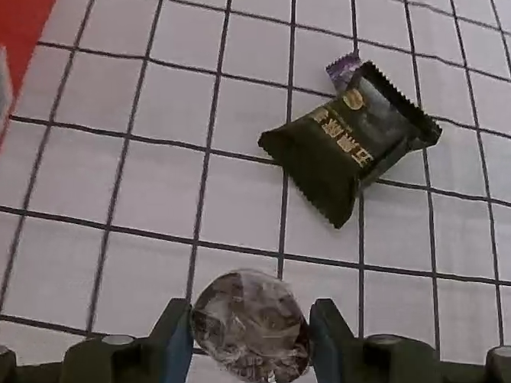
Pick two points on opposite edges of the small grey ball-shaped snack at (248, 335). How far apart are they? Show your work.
Physical size ≈ 2.3 cm
Edges: (221, 363), (291, 293)
Size in pixels = √((291 - 221)² + (363 - 293)²) = 99 px
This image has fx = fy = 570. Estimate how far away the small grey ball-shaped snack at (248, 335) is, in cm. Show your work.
Distance from the camera = focal length · physical size / size in pixels = 570 · 2.3 / 99 = 13.2 cm
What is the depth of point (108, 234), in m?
0.235
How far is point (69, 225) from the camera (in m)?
0.232
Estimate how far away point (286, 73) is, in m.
0.298
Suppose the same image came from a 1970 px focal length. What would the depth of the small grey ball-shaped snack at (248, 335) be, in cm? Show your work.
Distance from the camera = focal length · physical size / size in pixels = 1970 · 2.3 / 99 = 45.8 cm
